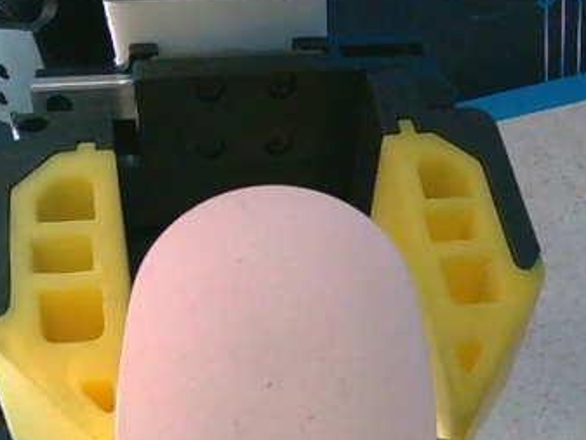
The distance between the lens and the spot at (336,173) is 6.6 inches.
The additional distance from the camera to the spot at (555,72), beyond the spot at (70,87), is 25.5 inches.
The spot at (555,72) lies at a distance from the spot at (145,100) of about 29.2 inches.
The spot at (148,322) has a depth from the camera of 3.5 inches.
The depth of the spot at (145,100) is 5.8 inches.
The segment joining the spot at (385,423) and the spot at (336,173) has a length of 3.6 inches.
